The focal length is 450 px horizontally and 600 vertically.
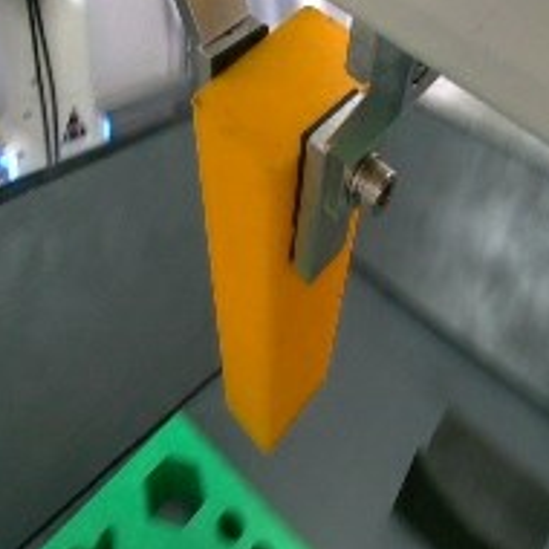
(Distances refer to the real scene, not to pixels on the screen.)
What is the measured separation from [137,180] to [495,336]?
0.454 metres

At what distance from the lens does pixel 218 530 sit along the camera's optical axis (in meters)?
0.354

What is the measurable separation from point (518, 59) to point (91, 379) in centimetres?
42.0

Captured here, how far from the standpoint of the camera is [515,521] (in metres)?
0.444

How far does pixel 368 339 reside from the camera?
0.584m

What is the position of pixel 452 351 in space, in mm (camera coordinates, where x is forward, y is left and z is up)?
(594, -228, -74)

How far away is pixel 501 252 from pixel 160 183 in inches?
16.98

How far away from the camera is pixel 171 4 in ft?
3.371

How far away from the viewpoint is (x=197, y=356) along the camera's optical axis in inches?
19.46

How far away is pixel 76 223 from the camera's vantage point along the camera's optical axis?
423 mm

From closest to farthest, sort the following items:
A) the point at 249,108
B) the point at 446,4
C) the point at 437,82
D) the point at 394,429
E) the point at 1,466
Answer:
the point at 446,4 < the point at 249,108 < the point at 1,466 < the point at 394,429 < the point at 437,82

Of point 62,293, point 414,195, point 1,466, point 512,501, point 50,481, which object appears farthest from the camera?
point 414,195

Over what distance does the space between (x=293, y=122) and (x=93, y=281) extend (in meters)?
0.359

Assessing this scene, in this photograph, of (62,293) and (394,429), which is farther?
(394,429)

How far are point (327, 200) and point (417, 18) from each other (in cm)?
4.6

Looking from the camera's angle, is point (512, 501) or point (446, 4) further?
point (512, 501)

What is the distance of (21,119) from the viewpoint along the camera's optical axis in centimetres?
55.5

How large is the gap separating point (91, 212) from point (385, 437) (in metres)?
0.355

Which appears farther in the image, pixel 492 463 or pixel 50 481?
pixel 492 463

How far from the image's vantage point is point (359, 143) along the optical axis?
4.21 inches

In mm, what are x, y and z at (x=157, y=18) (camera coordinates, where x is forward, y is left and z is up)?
(1017, 264, 432)

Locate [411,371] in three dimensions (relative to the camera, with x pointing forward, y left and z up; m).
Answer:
(0.560, -0.166, -0.089)

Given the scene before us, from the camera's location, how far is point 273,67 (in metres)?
0.129
